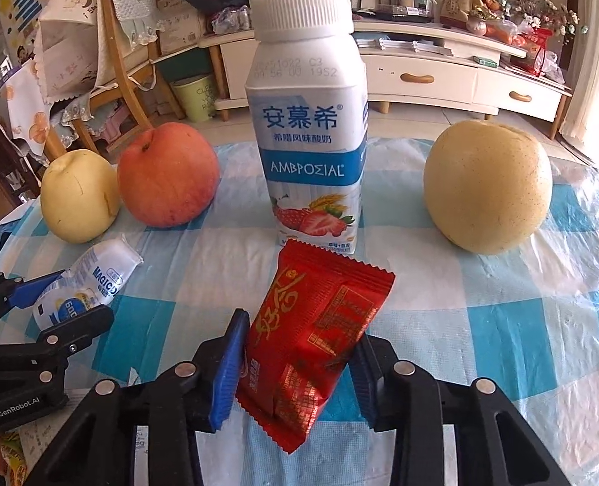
| measured distance the yogurt drink bottle at (309, 127) to the red snack wrapper at (314, 335) (centimetres) | 7.8 |
| larger camera distance the yogurt drink bottle at (309, 127) or the spot at pixel (420, 414) | yogurt drink bottle at (309, 127) |
| distance camera to the spot at pixel (234, 467) (centimetres) | 9.5 |
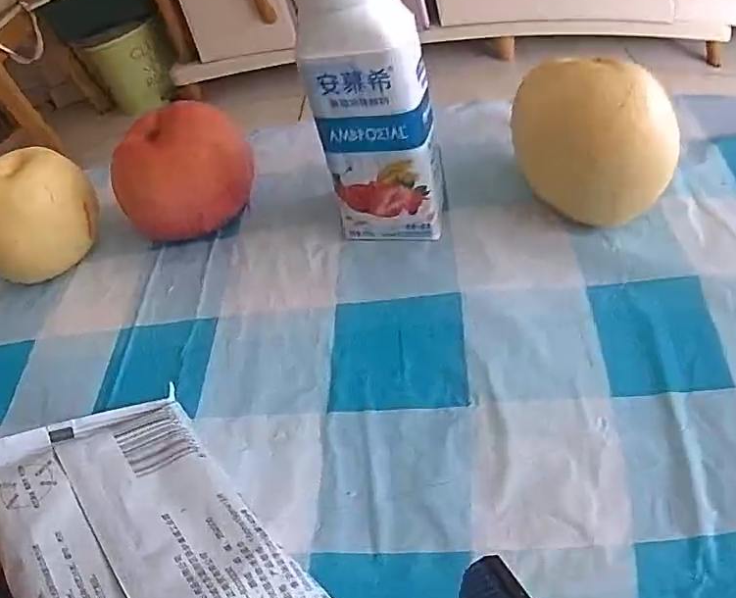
| measured distance the spot at pixel (274, 178) to the spot at pixel (119, 117) (centimetres) | 140.5 |
| larger camera distance the spot at pixel (274, 178) or the spot at pixel (119, 117) | spot at pixel (119, 117) |
| distance camera to the spot at pixel (498, 116) (centimetres) | 34.8 |
